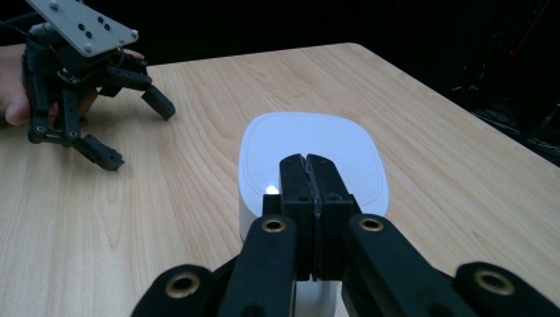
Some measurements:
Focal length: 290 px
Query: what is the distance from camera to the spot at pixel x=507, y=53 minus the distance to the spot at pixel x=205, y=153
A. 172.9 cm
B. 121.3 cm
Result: B
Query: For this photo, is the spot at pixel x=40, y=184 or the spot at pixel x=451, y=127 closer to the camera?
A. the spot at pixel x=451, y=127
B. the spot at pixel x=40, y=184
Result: B
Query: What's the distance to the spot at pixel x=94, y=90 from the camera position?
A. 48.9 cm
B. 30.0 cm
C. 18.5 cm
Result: B
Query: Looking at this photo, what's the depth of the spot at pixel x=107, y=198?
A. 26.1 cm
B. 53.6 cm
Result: A
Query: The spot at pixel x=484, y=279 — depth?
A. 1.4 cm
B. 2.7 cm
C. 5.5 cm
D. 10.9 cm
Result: C
